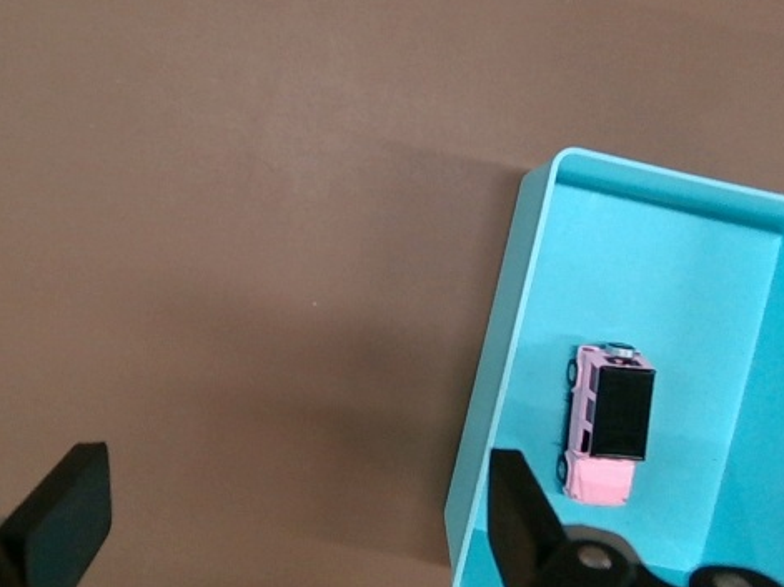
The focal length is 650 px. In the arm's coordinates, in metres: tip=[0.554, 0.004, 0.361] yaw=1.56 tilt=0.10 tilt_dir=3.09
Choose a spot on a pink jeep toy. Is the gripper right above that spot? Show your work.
Pink jeep toy: at (611, 376)
Going straight down, the gripper lands at: (328, 297)
Offset right in the image ≈ 0.211 m
Offset up in the image ≈ -0.058 m
Image right, in the arm's axes = (cos(yaw), sin(yaw)) = (cos(1.56), sin(1.56)) = (0.011, 1.000)
Image up, in the arm's axes = (-sin(yaw), cos(yaw)) = (-1.000, 0.011)
Move = offset right * image right + offset up * image up = 0.211 * (0.011, 1.000) + (-0.058) * (-1.000, 0.011) = (0.060, 0.210) m
Goal = tip + move = (0.554, 0.004) + (0.060, 0.210) = (0.614, 0.214) m
Length of the move = sqrt(0.060^2 + 0.210^2) = 0.218 m
Lined up (within 0.02 m)? 0.218 >= 0.02, so no
